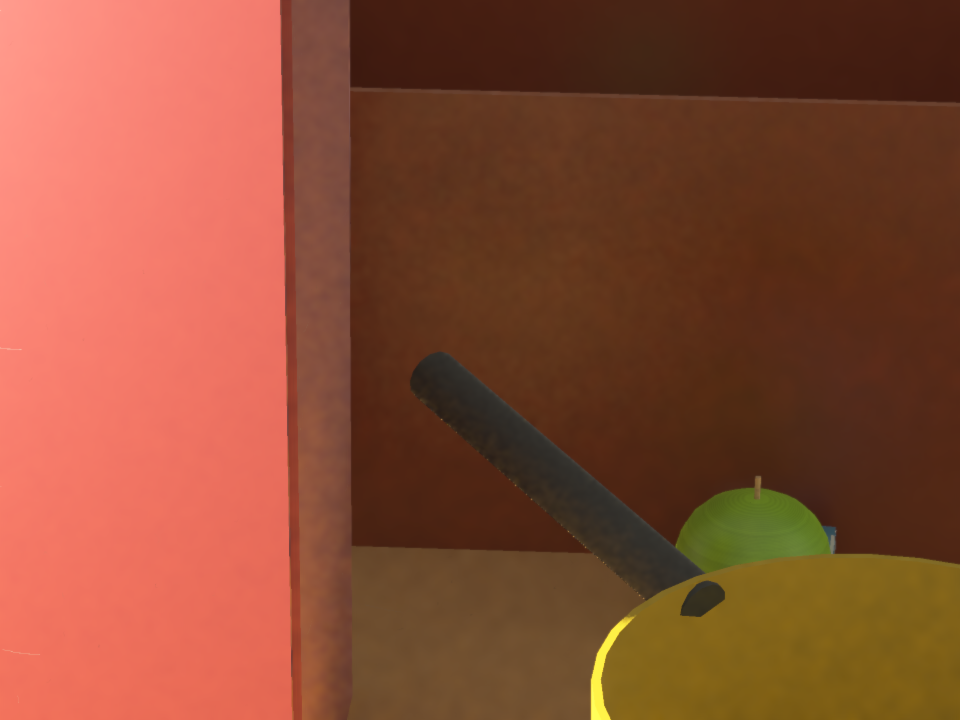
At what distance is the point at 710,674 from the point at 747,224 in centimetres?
25.6

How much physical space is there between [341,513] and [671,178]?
0.228 m

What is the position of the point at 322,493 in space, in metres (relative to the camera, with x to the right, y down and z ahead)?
(-0.057, 0.048, 0.928)

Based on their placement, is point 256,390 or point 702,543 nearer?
point 256,390

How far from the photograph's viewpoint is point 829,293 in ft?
3.708

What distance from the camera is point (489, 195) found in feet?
3.670

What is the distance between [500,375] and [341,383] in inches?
7.35

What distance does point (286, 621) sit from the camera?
2.868 feet

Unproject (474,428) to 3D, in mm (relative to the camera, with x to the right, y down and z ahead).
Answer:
(-2, 27, 998)

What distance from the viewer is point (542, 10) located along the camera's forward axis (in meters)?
1.347

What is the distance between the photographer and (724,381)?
114.9 cm

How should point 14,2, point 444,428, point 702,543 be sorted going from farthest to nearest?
point 444,428, point 702,543, point 14,2

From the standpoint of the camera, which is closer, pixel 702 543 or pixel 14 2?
pixel 14 2

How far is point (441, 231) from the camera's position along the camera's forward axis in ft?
3.694

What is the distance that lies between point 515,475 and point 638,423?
0.616 feet

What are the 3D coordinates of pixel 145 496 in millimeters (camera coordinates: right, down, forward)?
(-112, 46, 859)

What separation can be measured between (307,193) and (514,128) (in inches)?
10.61

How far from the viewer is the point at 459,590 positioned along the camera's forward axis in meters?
1.150

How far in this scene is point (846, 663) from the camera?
37.42 inches

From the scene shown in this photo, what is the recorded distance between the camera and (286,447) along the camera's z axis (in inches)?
33.41

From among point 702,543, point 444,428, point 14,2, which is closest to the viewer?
point 14,2

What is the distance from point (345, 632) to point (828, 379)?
10.33 inches
